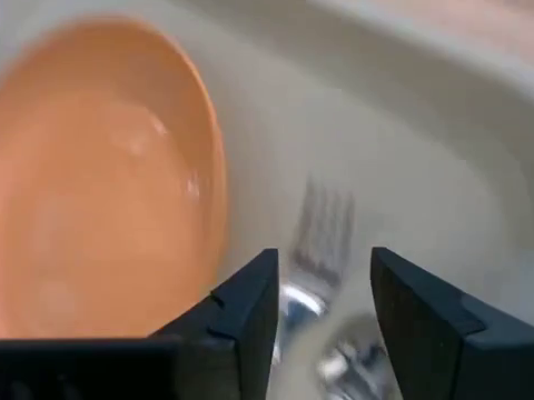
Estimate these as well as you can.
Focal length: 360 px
Viewed upside down, would the fork at (317,231) look lower in the photo than the spoon at (362,357)?
=> yes
If I flick the spoon at (362,357) sideways toward whichever left-or-right border of the image is closest, does it go left or right?
=> right
With the gripper at the image centre, which of its sides is less likely to bump the spoon at (362,357), right or left?
=> left
